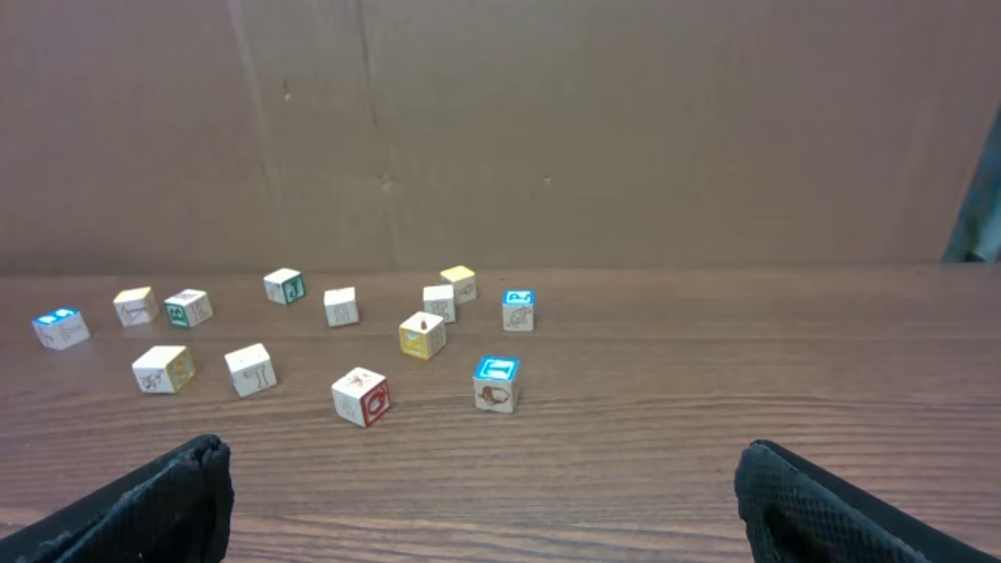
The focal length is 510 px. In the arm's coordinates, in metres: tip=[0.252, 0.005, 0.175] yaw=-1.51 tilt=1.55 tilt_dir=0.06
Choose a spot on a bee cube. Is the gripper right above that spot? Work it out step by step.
Bee cube: at (495, 377)
Where the gripper would land: below the picture
Offset right in the picture ≈ -0.008 m
Offset up in the picture ≈ 0.244 m
Picture right, in the arm's axes = (cos(yaw), sin(yaw)) = (cos(-1.51), sin(-1.51)) = (0.061, -0.998)
Picture up, in the arm's axes = (-sin(yaw), cos(yaw)) = (0.998, 0.061)
Move = offset right * picture right + offset up * picture up = -0.008 * (0.061, -0.998) + 0.244 * (0.998, 0.061) = (0.243, 0.023) m
Target = tip + move = (0.252, 0.005) + (0.243, 0.023) = (0.495, 0.028) m
Distance to move = sqrt(0.243^2 + 0.023^2) = 0.244 m
Lined up (within 0.02 m)? 0.244 >= 0.02, so no
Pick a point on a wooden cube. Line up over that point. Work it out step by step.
Wooden cube: at (360, 391)
Where the gripper would land: below the picture
Offset right in the picture ≈ -0.108 m
Offset up in the picture ≈ 0.233 m
Picture right, in the arm's axes = (cos(yaw), sin(yaw)) = (cos(-1.51), sin(-1.51)) = (0.061, -0.998)
Picture up, in the arm's axes = (-sin(yaw), cos(yaw)) = (0.998, 0.061)
Move = offset right * picture right + offset up * picture up = -0.108 * (0.061, -0.998) + 0.233 * (0.998, 0.061) = (0.226, 0.122) m
Target = tip + move = (0.252, 0.005) + (0.226, 0.122) = (0.478, 0.127) m
Distance to move = sqrt(0.226^2 + 0.122^2) = 0.257 m
Lined up to begin with (within 0.02 m)? 0.257 >= 0.02, so no
